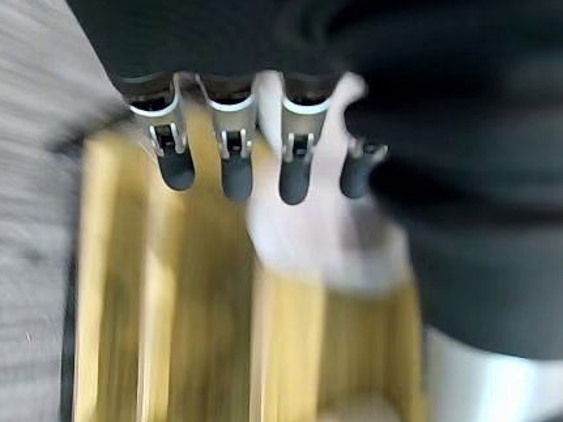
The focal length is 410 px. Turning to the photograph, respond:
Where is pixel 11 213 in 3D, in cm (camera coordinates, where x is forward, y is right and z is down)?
(63.8, -40.0, 0.6)

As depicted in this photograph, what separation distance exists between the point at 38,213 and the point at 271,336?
1.611 ft

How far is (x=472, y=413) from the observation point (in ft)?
0.169

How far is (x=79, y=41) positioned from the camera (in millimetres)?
731

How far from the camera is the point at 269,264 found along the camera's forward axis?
14.04 inches

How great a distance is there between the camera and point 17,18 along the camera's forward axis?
2.195 ft

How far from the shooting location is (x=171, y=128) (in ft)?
0.465

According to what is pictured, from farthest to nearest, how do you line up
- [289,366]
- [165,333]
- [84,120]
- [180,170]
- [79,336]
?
[84,120]
[79,336]
[165,333]
[289,366]
[180,170]

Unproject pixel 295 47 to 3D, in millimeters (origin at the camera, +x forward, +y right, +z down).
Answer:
(76, 3, -28)

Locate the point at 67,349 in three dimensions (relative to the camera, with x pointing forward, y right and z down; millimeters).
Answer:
(675, -352, 230)

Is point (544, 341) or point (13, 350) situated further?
point (13, 350)

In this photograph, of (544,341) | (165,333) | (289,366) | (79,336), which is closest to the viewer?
(544,341)

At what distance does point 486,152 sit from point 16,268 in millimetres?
731

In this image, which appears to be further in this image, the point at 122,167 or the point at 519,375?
the point at 122,167

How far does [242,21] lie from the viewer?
0.234 ft

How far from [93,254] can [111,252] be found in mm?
25

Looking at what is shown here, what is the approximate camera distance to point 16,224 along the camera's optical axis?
2.106ft

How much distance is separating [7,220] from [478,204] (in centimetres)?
72.6

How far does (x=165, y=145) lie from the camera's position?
5.86 inches

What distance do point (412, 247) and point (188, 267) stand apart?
47.4cm

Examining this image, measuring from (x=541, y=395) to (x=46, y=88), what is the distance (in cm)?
78.3

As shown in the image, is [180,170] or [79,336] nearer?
[180,170]

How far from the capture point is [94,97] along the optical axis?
741 millimetres
